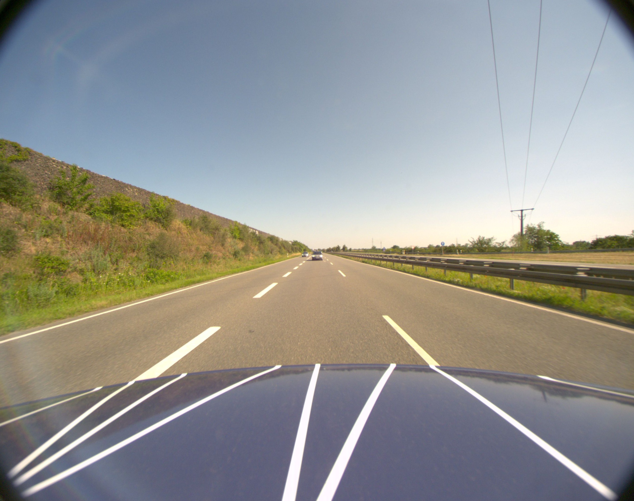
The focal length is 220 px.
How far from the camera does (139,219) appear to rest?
16.9 m

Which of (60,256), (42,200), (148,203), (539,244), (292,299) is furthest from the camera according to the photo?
(539,244)

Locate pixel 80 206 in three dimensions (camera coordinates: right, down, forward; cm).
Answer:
(-1351, -262, 1265)

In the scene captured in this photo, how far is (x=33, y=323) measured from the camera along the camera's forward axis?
19.1 ft

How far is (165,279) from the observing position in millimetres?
13375

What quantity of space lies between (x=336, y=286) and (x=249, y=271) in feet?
39.4

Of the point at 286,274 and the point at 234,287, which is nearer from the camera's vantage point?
the point at 234,287

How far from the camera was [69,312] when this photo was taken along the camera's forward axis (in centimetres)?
696

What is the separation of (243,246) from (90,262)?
23.8 m

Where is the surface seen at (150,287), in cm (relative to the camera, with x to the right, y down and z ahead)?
(-925, 187, 1224)

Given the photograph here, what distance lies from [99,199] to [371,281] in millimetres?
18720

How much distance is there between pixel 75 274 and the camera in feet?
32.4

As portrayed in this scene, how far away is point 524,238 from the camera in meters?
54.1

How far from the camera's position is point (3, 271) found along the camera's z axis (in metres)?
7.75

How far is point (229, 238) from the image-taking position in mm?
31920

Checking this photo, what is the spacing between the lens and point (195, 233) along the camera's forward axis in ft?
75.9

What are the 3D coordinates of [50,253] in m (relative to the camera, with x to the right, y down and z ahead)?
(-11.55, 0.00, 9.59)

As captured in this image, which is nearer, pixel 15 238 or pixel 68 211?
pixel 15 238

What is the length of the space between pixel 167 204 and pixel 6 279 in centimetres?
1269

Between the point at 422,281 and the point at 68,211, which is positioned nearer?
the point at 422,281

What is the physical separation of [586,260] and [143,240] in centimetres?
3986

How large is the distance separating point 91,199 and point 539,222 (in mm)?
77659

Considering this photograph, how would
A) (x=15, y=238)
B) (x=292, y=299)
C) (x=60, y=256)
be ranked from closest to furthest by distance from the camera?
(x=292, y=299)
(x=15, y=238)
(x=60, y=256)
